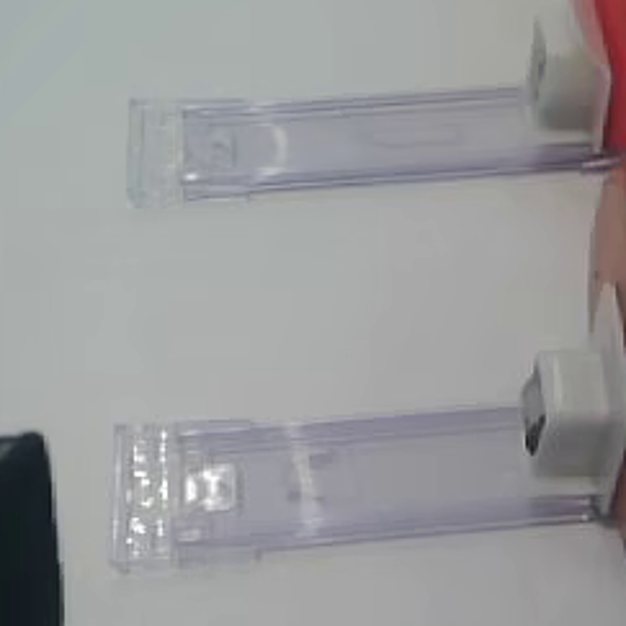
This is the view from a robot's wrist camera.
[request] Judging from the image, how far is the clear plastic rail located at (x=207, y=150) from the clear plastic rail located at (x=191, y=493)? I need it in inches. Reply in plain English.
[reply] My estimate is 4.5 inches.
